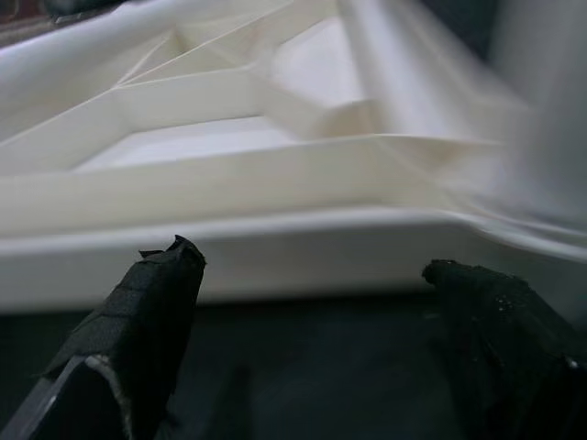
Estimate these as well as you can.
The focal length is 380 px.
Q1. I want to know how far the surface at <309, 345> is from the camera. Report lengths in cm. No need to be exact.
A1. 14cm

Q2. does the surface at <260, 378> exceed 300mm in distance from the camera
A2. no

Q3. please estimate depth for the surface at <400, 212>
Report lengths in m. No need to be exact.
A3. 0.11m

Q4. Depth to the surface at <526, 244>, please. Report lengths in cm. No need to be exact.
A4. 10cm

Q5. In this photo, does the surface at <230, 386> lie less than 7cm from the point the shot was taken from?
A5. no

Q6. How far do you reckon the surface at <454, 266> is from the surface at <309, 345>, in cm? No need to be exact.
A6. 7cm

